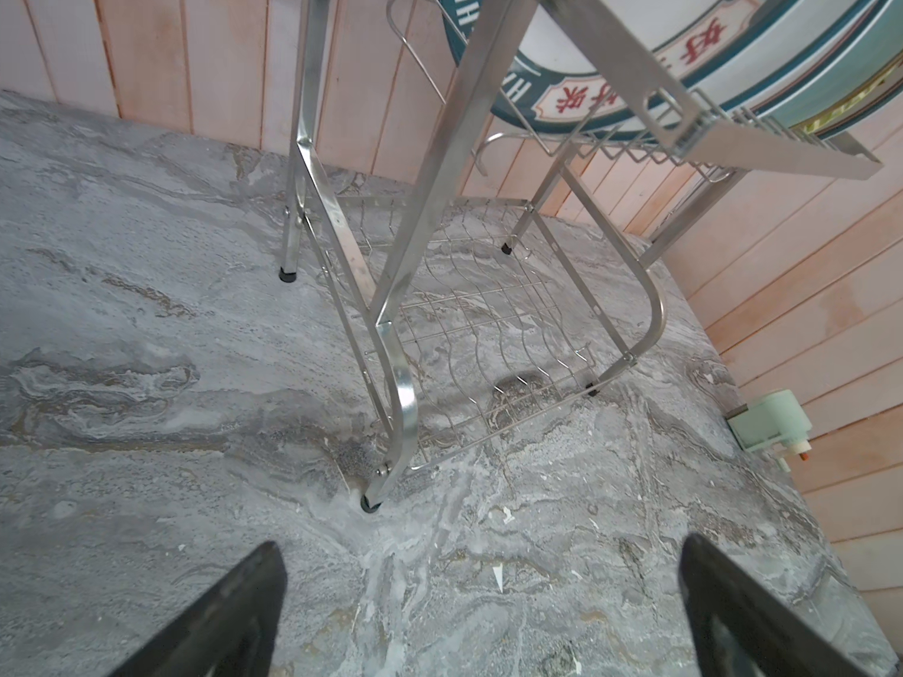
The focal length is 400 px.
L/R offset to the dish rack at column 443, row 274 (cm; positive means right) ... -4.4
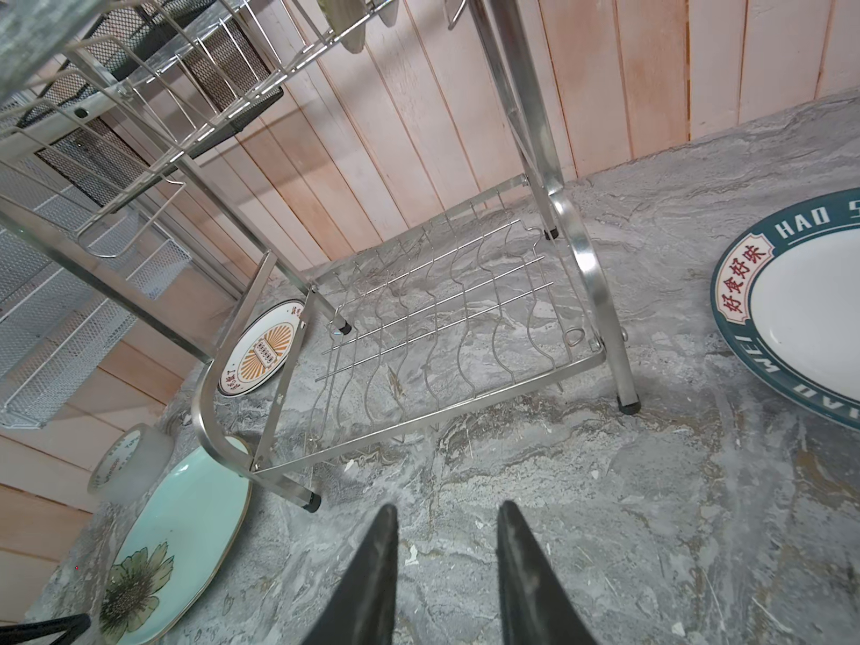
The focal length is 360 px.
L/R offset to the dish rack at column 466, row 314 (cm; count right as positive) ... 2.8
